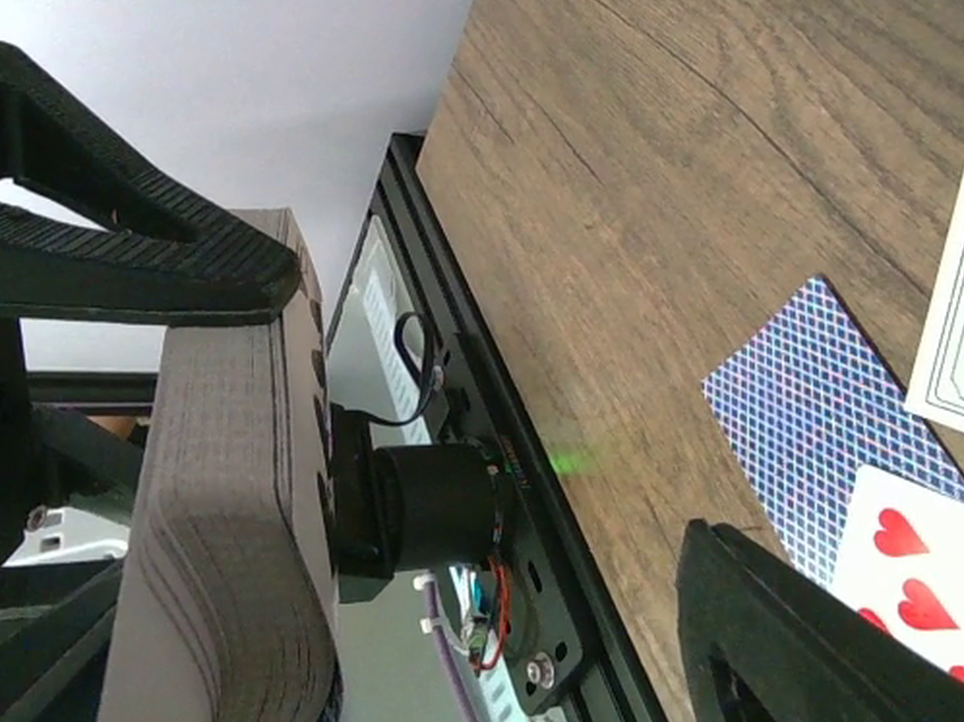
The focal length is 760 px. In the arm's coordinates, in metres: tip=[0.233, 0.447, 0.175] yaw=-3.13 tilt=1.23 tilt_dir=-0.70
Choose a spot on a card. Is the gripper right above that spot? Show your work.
Card: pixel (959, 583)
Going straight down, the gripper lands at: (450, 566)
Error right in the picture ≈ -0.037 m, after correcting for the viewing angle (in raw pixels, the point is right of the landing spot)
Error up in the picture ≈ -0.017 m
Picture right, in the arm's axes = (cos(yaw), sin(yaw)) = (cos(-3.13), sin(-3.13)) = (-1.000, -0.012)
Picture up, in the arm's axes = (-sin(yaw), cos(yaw)) = (0.012, -1.000)
Move = error right × picture right + error up × picture up = -0.037 × (-1.000, -0.012) + (-0.017) × (0.012, -1.000) = (0.037, 0.017) m
Target = tip + move = (0.233, 0.447) + (0.037, 0.017) = (0.270, 0.464) m
Distance to move = √(0.037² + 0.017²) = 0.041 m
Lined up (within 0.02 m)? 0.041 ≥ 0.02, so no
